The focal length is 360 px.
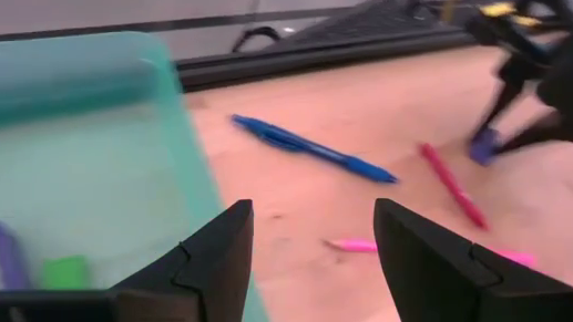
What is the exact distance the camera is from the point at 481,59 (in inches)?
17.37

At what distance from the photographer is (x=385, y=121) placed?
1.093 feet

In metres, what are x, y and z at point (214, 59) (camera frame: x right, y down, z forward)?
(-0.060, -0.086, 0.299)

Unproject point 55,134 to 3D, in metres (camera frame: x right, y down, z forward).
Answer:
(-0.158, -0.018, 0.242)

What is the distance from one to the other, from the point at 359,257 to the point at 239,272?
7.12 inches

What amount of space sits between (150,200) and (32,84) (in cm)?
10.2

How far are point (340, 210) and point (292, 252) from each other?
52 millimetres

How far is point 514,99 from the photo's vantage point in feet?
0.997

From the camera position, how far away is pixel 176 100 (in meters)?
0.225

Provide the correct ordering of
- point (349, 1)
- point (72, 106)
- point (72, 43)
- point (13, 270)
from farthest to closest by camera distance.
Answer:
point (349, 1) → point (72, 106) → point (72, 43) → point (13, 270)

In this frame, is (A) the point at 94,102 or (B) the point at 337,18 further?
(B) the point at 337,18

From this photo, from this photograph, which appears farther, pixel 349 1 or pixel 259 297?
pixel 349 1

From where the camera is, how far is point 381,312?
0.760ft

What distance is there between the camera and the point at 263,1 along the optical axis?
191.2 cm

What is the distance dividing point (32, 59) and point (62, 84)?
0.025 m

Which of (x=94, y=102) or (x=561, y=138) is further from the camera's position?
(x=561, y=138)

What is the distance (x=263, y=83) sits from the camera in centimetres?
32.1

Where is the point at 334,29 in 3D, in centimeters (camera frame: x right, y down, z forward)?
(12.0, -33.3, 90.0)

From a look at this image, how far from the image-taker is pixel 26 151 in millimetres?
230

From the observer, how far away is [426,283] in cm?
7.7

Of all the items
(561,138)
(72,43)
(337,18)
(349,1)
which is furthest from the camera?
(349,1)

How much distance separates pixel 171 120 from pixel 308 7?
1.925 m

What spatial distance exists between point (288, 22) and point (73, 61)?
5.848 ft
